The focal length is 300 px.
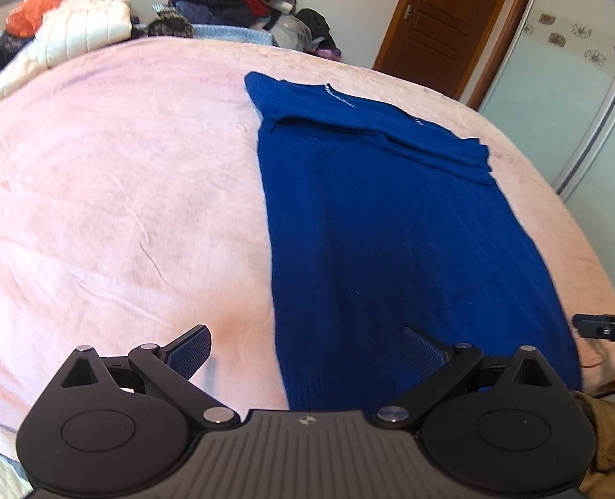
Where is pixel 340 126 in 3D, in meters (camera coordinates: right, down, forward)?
(0.044, -0.161, 0.366)

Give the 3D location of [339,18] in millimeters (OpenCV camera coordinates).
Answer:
(263, -1925, 1915)

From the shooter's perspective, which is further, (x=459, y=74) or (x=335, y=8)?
(x=459, y=74)

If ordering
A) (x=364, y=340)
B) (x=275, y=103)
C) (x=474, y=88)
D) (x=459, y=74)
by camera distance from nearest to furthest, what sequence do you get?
1. (x=364, y=340)
2. (x=275, y=103)
3. (x=474, y=88)
4. (x=459, y=74)

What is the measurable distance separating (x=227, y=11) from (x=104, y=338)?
191.1 cm

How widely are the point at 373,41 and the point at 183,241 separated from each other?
268.2 centimetres

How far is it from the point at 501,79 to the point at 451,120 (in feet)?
3.49

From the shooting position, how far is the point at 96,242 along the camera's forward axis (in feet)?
0.58

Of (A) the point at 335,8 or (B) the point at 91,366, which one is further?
(A) the point at 335,8

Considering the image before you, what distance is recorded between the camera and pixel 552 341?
222 millimetres

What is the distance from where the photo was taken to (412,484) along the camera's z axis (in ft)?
0.12

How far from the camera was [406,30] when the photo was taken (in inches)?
76.55

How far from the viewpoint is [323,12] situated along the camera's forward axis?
1871 mm

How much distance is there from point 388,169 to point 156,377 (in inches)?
13.16

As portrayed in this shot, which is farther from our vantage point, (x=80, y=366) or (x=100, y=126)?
(x=100, y=126)

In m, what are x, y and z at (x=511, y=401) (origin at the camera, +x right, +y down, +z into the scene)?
(0.049, 0.036, 0.052)

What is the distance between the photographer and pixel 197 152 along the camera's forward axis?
0.28 meters

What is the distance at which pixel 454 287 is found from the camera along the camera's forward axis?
0.770 feet

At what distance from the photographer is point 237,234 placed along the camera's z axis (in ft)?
0.72

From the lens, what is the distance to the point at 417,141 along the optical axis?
1.393 feet

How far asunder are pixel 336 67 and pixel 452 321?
748mm

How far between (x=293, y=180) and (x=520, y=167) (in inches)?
26.18

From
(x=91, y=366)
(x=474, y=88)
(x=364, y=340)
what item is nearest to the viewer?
(x=91, y=366)
